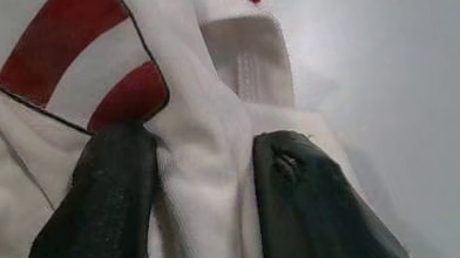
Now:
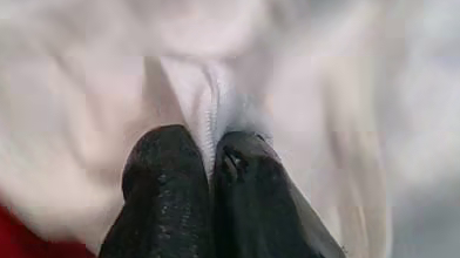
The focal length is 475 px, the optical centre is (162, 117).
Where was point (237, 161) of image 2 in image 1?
on the gripper
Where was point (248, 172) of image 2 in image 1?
on the gripper
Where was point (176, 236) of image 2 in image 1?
on the gripper
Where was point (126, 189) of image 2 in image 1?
on the gripper
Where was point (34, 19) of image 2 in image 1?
out of view
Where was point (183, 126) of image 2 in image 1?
moved
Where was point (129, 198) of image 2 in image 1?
on the gripper
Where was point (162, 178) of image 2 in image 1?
on the gripper
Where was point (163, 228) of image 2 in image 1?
on the gripper
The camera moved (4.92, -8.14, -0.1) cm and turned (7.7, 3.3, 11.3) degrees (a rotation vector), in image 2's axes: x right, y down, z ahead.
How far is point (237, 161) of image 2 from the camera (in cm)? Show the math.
Match in image 1: it moves with the camera, so can't triangulate
Depth ≈ 7.6 cm
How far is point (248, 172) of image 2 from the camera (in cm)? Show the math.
Match in image 1: it moves with the camera, so can't triangulate
Depth ≈ 7.2 cm
